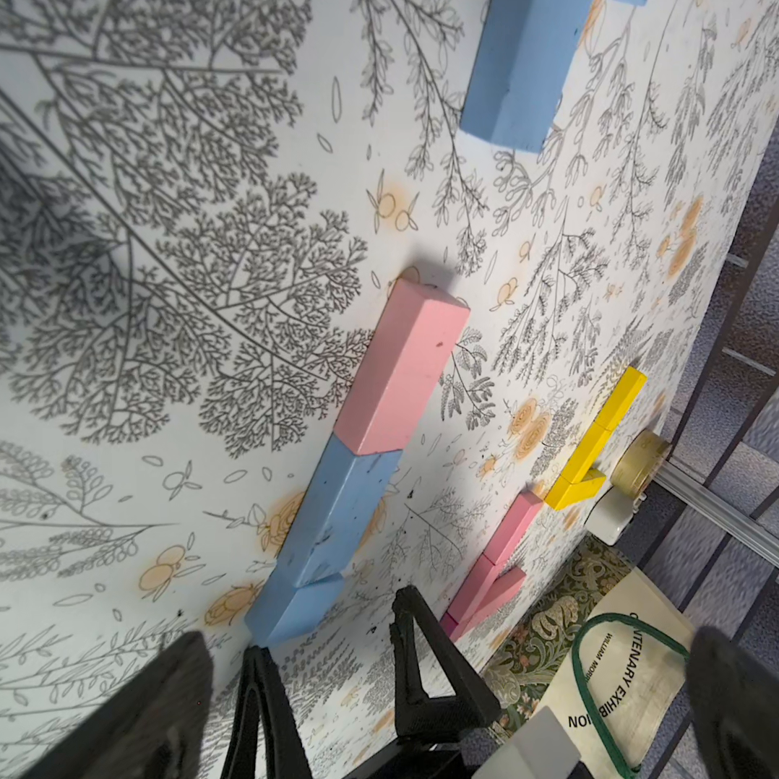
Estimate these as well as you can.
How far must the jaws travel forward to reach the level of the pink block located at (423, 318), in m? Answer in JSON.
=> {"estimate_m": 0.091}
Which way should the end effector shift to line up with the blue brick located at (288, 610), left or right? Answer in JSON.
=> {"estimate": "left"}
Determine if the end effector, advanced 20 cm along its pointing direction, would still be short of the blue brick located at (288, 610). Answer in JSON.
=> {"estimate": false}
